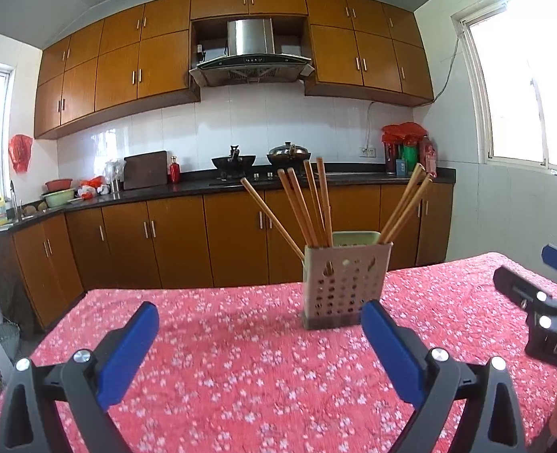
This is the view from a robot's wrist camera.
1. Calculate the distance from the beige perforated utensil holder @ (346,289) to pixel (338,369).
My estimate is 0.122 m.
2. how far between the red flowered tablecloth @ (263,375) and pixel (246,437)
About 0.095 m apart.
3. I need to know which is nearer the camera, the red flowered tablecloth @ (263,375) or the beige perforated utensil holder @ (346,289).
That would be the red flowered tablecloth.
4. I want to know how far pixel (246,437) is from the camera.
Close to 0.181 m.
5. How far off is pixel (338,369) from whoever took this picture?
Around 0.275 m.
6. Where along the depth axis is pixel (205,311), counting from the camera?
Maybe 0.417 m.
